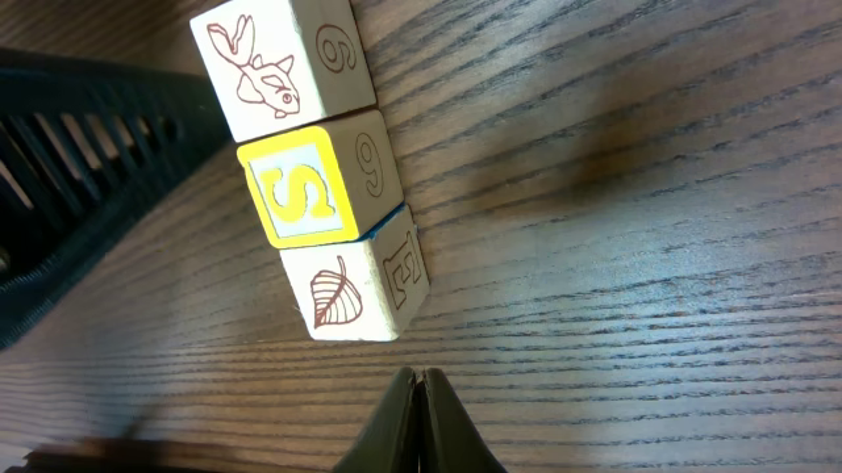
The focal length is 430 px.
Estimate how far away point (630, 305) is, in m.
0.12
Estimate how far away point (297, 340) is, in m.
0.18
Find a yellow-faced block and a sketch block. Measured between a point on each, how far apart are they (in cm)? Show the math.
Yellow-faced block: pixel (325, 191), depth ~ 10.8 cm
Sketch block: pixel (279, 45), depth ~ 9.9 cm
Difference across the image ~ 3.4 cm
Depth difference = 10.8 - 9.9 = 0.9 cm
Distance = sqrt(difference across the image**2 + depth difference**2) = sqrt(3.4**2 + 0.9**2) = 3.5 cm
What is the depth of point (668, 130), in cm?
10.4
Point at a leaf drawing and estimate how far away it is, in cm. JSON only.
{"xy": [337, 301], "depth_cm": 12.0}
